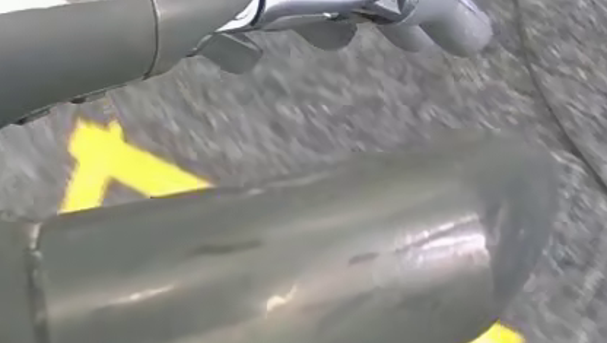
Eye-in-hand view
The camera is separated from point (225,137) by 32.1 inches.
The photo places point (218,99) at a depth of 32.1 inches.
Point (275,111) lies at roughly 31.8 inches from the camera.
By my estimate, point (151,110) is 32.6 inches from the camera.
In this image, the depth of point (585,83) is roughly 28.1 inches.
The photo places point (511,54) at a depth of 29.0 inches.
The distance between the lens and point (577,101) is 28.3 inches.
